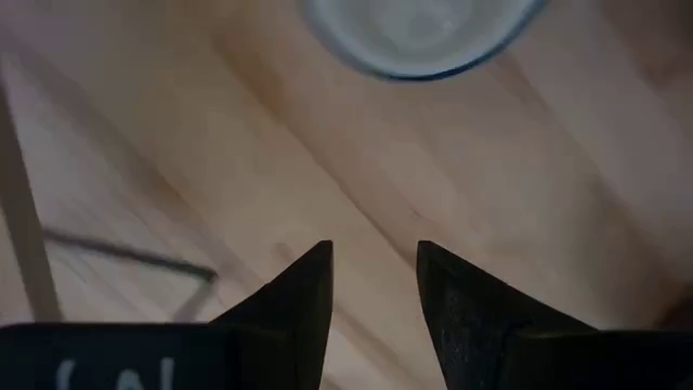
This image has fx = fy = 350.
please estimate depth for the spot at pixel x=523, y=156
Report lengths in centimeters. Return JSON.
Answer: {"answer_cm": 22.9}
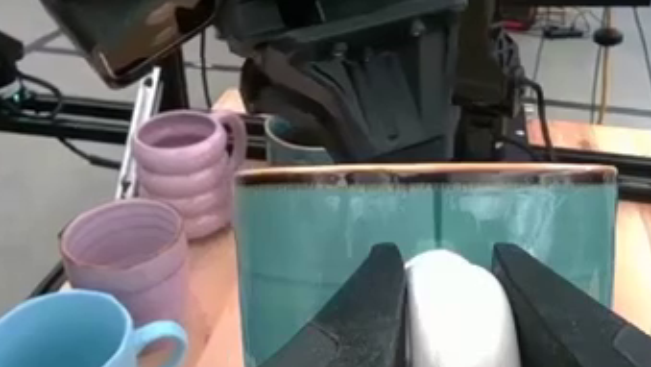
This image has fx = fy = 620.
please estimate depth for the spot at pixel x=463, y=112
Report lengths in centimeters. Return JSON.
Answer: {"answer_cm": 68.4}
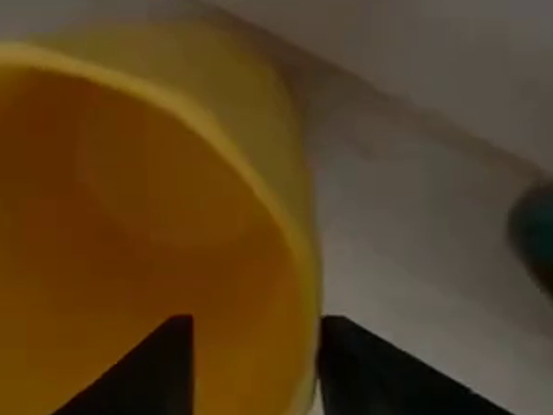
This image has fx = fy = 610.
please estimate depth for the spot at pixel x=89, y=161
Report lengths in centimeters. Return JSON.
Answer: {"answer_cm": 17.9}
